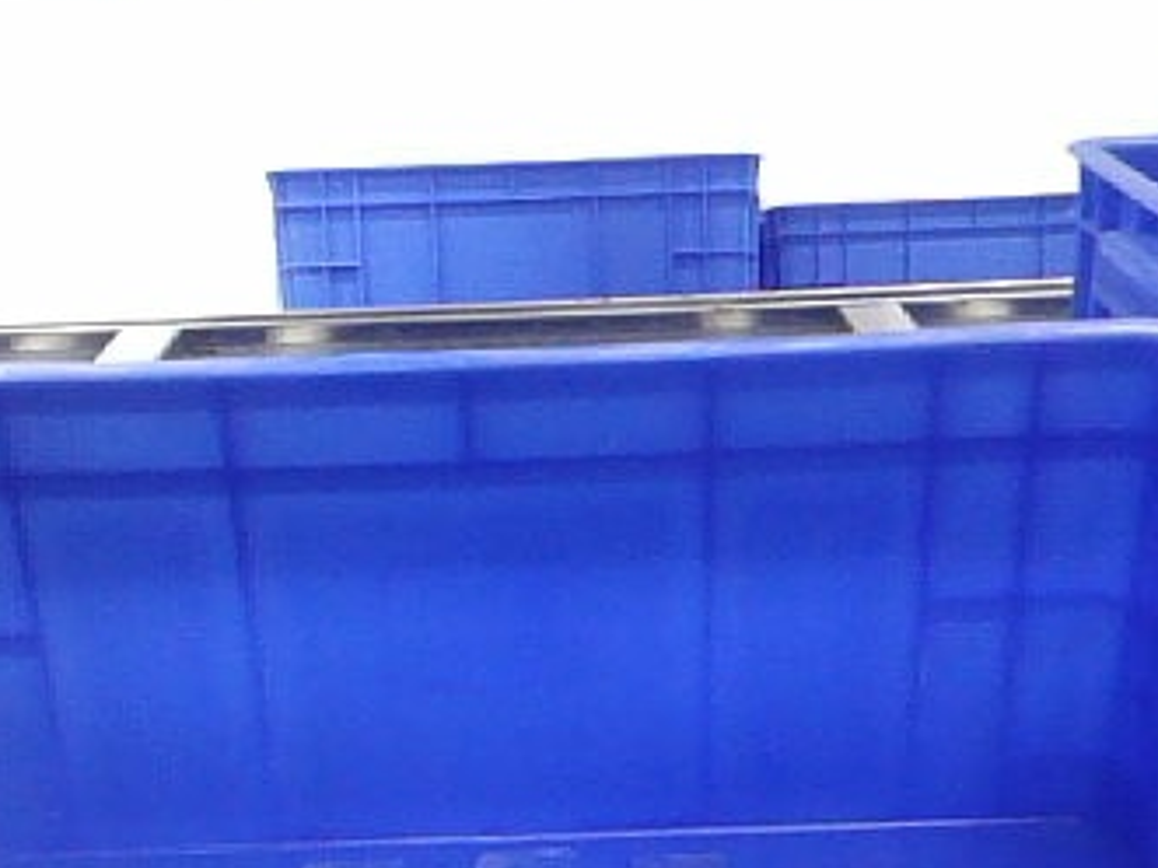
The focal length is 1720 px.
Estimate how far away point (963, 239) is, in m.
1.857
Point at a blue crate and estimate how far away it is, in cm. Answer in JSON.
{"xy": [648, 222], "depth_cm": 152.6}
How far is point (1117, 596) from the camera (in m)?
0.517
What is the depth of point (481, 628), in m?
0.520
